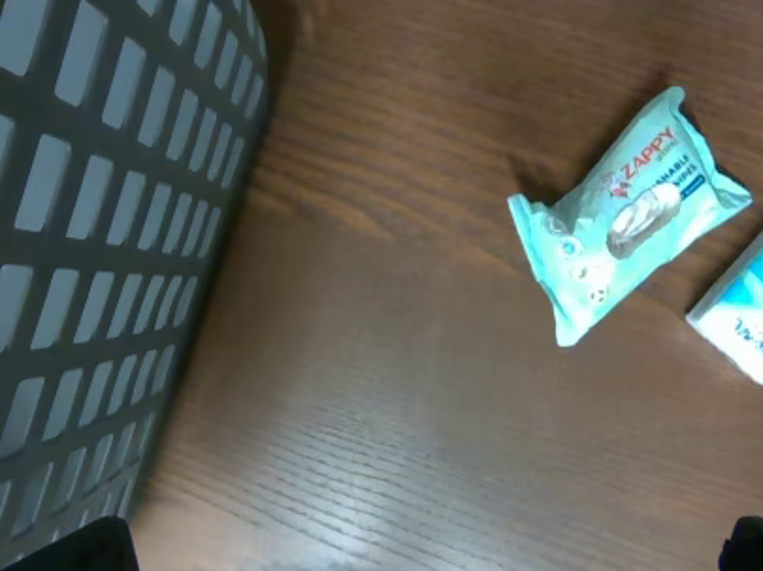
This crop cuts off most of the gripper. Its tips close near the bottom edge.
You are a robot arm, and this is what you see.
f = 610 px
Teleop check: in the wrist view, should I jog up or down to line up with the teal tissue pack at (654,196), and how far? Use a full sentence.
According to the wrist camera, the teal tissue pack at (654,196) sits relative to the claw's center line at 0.003 m up.
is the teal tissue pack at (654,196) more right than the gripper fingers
yes
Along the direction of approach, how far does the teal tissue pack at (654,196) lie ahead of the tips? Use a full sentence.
The remaining forward travel before the fingers are even with the teal tissue pack at (654,196) is 0.225 m.
